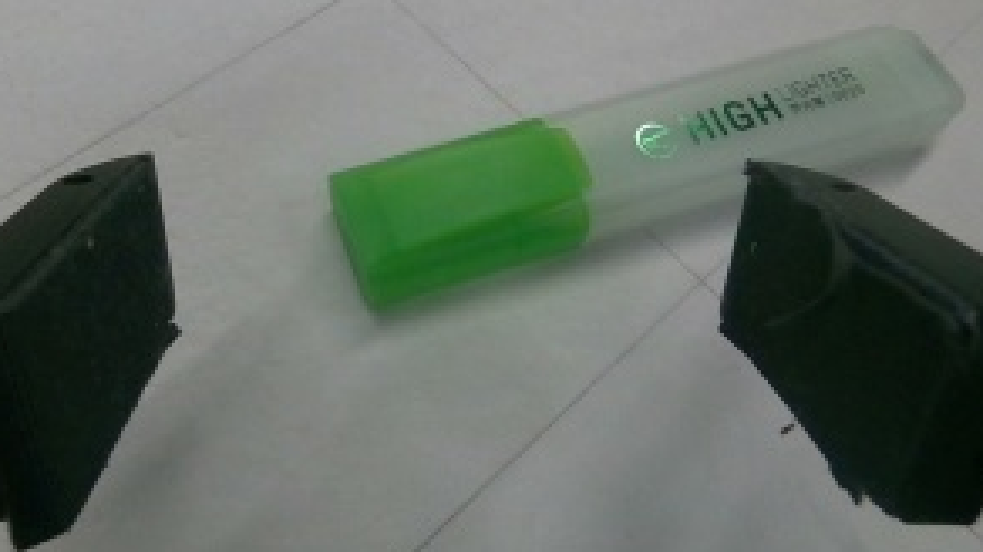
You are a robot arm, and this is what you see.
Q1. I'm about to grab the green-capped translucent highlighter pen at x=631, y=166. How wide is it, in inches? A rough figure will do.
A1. About 1 in.

